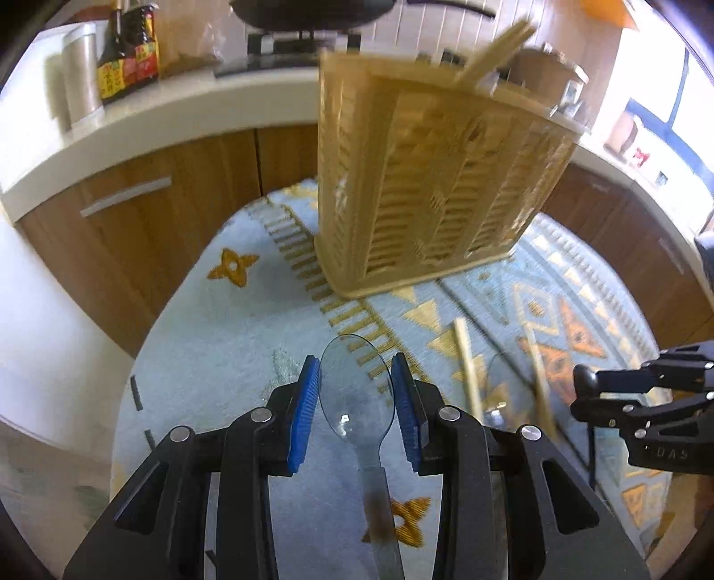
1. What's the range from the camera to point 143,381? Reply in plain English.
About 0.136 metres.
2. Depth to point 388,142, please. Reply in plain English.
Estimated at 0.101 metres.
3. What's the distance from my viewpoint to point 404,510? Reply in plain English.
Around 0.116 metres.
